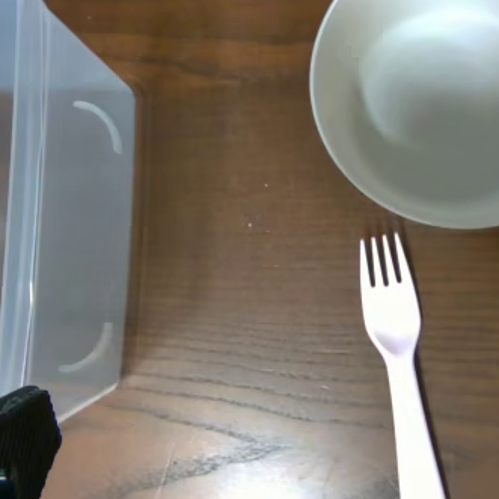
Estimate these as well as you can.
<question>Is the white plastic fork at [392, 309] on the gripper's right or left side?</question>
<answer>right</answer>
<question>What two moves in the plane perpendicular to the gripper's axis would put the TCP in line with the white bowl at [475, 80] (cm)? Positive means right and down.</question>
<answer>8.9, -5.0</answer>
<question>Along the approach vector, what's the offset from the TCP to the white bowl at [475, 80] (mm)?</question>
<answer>169</answer>
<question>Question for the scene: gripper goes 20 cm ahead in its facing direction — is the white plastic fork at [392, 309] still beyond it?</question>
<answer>no</answer>
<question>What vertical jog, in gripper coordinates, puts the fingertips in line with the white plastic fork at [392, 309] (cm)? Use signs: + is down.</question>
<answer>4.7</answer>
